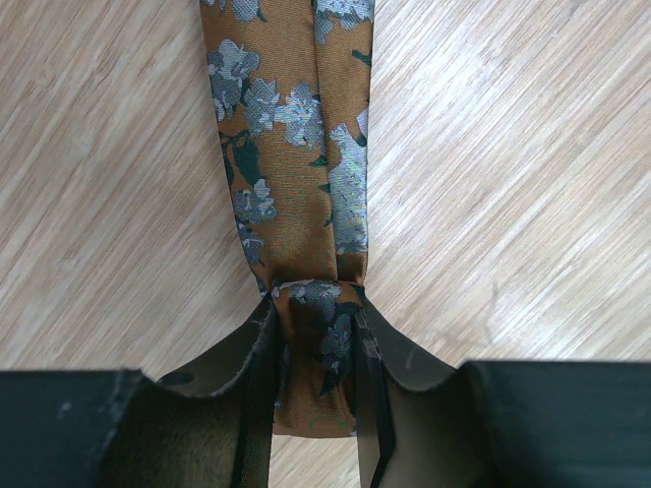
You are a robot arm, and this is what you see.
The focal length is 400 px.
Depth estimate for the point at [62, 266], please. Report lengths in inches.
5.4 inches.

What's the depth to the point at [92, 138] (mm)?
123 millimetres.

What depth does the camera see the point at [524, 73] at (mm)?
136 millimetres.

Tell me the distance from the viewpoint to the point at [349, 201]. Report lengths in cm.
13.4 centimetres.

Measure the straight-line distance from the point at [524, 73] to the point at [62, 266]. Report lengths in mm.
172 millimetres.

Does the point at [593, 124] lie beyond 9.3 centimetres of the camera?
Yes.

